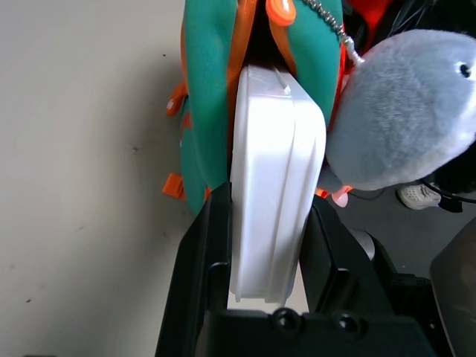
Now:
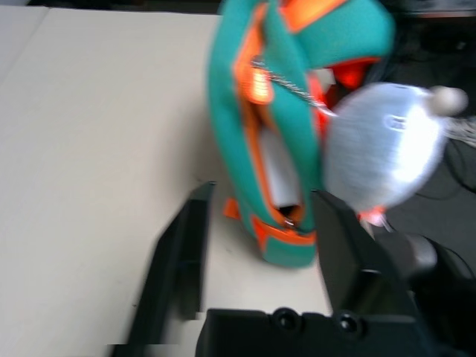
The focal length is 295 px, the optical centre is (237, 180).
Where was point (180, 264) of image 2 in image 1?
on the gripper
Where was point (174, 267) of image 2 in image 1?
on the gripper
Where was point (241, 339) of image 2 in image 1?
on the gripper
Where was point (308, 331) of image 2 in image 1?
on the gripper
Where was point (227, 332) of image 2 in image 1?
on the gripper
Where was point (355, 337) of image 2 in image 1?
on the gripper
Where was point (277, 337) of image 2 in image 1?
on the gripper
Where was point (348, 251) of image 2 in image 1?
on the gripper
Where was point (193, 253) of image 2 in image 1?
on the gripper
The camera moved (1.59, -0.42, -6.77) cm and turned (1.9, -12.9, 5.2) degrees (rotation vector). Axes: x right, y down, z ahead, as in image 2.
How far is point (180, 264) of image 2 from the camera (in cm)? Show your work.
In image 1: it moves with the camera, so can't triangulate
Depth by eye ≈ 8.2 cm
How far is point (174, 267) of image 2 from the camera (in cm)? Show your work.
In image 1: it moves with the camera, so can't triangulate
Depth by eye ≈ 8.1 cm
